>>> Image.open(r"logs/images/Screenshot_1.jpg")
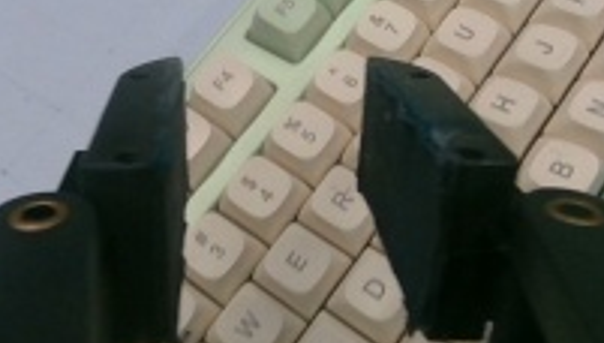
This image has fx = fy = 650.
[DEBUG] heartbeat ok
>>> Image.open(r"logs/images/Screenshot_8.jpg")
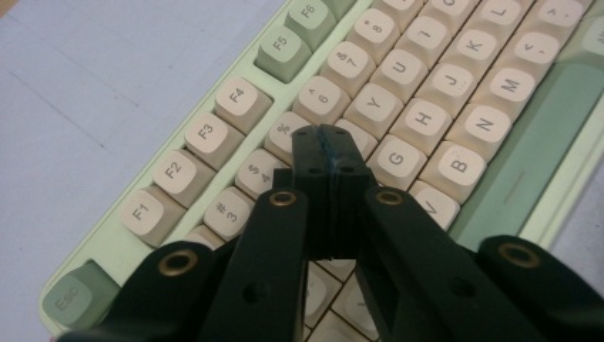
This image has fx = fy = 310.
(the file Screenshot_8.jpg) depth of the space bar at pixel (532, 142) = 10.9cm
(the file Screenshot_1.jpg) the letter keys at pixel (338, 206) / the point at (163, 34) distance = 11.8cm
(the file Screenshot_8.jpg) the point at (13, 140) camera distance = 18.6cm
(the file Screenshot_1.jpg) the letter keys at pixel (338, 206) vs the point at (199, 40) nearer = the letter keys at pixel (338, 206)
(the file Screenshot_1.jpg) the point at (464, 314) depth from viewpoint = 8.8cm
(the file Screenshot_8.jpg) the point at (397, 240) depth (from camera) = 6.2cm
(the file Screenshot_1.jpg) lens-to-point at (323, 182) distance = 16.5cm
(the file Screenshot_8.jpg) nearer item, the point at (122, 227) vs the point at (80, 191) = the point at (122, 227)
